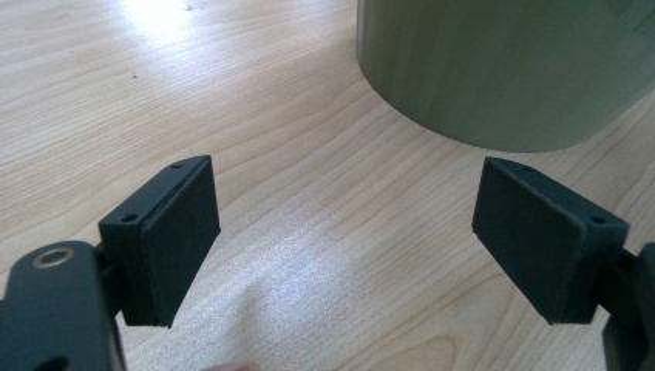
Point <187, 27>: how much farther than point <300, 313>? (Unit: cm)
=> 10.1
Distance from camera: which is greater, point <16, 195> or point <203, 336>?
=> point <16, 195>
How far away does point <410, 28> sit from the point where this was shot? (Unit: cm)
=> 14.7
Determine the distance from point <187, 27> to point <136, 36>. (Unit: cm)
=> 3.3
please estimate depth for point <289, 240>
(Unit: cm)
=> 14.2
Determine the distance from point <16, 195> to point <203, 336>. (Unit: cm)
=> 11.1
